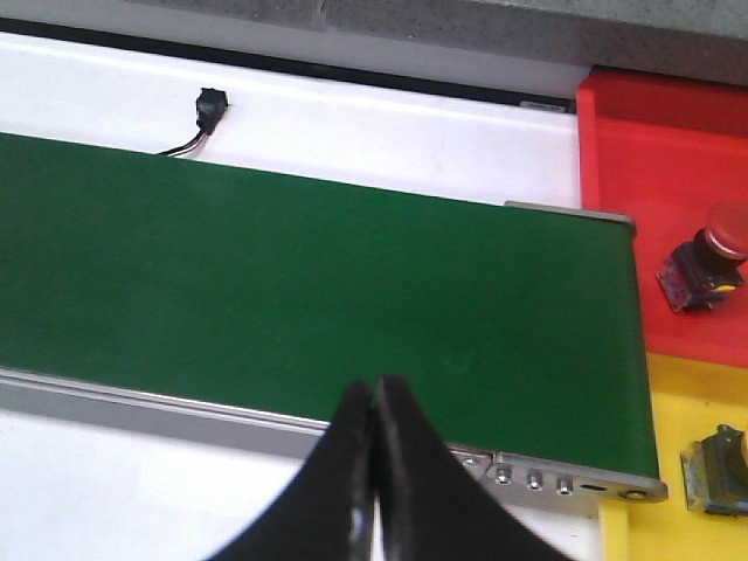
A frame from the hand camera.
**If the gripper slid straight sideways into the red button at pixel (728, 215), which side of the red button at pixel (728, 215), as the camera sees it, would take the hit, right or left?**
Left.

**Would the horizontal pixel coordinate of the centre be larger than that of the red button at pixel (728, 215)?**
No.

